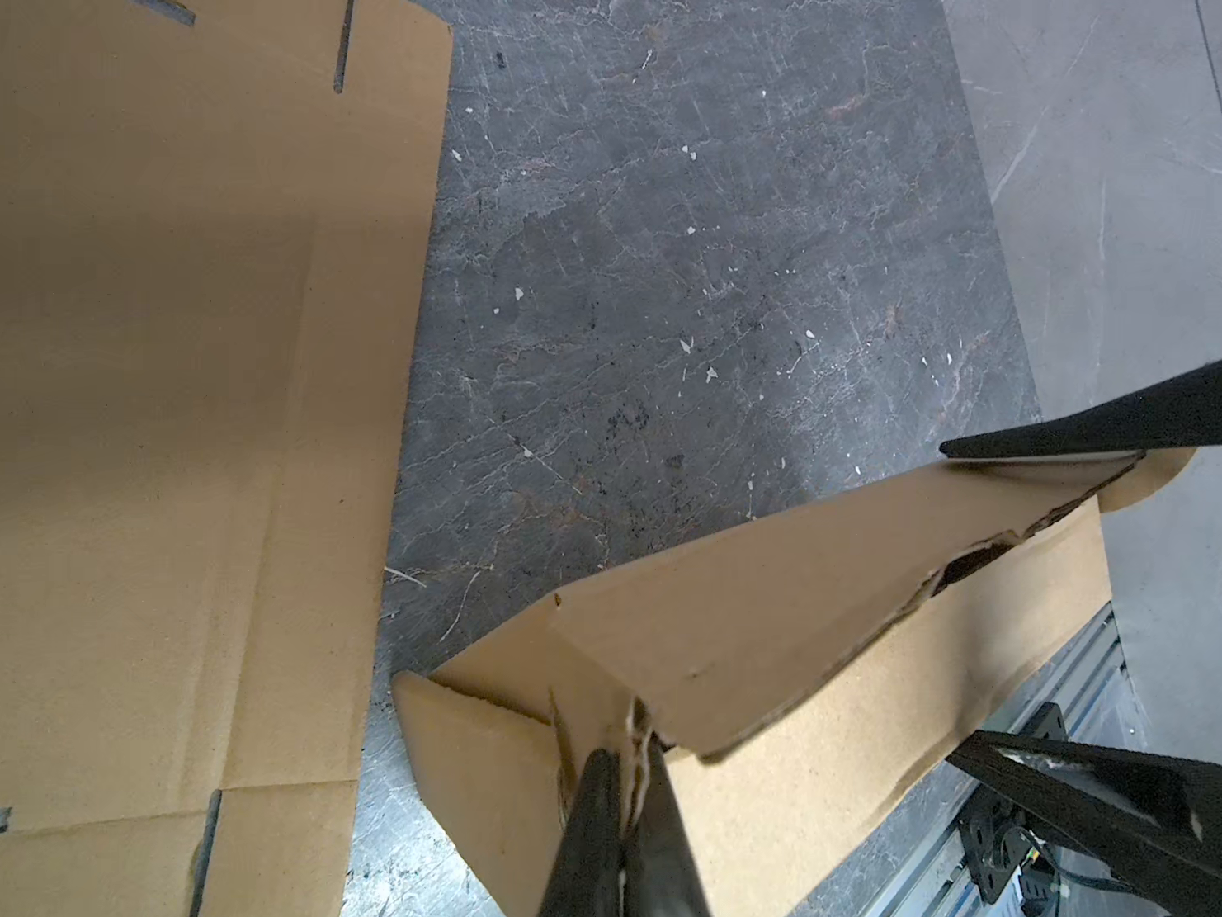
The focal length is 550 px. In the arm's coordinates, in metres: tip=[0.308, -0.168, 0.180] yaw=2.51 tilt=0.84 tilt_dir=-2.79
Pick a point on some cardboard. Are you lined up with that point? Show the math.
Cardboard: pixel (133, 229)
Where the gripper would land if lowered straight down: (619, 789)
Error right in the image ≈ -0.108 m
Error up in the image ≈ 0.153 m
Image right, in the arm's axes = (cos(yaw), sin(yaw)) = (cos(2.51), sin(2.51)) = (-0.807, 0.590)
Image up, in the arm's axes = (-sin(yaw), cos(yaw)) = (-0.590, -0.807)
Move = error right · image right + error up · image up = -0.108 · (-0.807, 0.590) + 0.153 · (-0.590, -0.807) = (-0.003, -0.187) m
Target = tip + move = (0.308, -0.168) + (-0.003, -0.187) = (0.305, -0.355) m
Length of the move = √((-0.003)² + (-0.187)²) = 0.187 m
Lined up (within 0.02 m)? 0.187 ≥ 0.02, so no
